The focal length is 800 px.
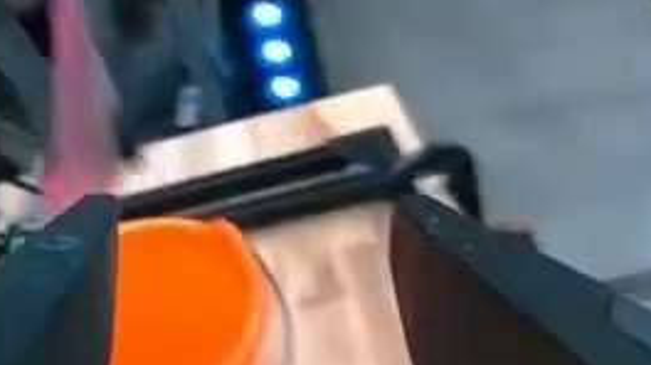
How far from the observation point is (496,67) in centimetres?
254.6

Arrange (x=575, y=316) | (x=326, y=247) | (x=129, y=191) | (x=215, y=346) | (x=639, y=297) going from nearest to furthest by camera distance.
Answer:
(x=575, y=316)
(x=215, y=346)
(x=326, y=247)
(x=129, y=191)
(x=639, y=297)

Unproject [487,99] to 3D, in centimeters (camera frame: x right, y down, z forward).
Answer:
(45.6, -24.4, 240.7)

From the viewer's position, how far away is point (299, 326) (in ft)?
1.95

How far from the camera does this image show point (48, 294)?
7.2 cm

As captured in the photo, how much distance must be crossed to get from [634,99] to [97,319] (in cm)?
235.3

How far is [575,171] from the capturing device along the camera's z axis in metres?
2.07

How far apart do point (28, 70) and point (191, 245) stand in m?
0.27

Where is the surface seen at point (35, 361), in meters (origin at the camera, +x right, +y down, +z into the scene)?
(-0.023, 0.014, 0.063)

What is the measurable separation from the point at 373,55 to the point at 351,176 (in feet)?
6.98

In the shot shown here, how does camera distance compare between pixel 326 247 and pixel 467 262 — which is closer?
pixel 467 262

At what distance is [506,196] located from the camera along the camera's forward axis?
2030 mm

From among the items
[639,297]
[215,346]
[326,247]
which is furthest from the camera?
[639,297]

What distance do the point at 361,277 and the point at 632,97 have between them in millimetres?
1863

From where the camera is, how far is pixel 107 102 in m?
0.21

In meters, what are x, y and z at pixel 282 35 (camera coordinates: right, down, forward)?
(-0.121, -0.404, 2.191)

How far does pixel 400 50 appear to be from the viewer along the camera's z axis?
108.81 inches

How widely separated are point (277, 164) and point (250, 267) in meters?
0.31

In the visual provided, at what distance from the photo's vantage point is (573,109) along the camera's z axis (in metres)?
2.29

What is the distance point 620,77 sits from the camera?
2.38 m

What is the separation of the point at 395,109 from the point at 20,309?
74.2 cm

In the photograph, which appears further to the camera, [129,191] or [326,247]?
[129,191]

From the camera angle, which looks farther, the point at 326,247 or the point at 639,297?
the point at 639,297
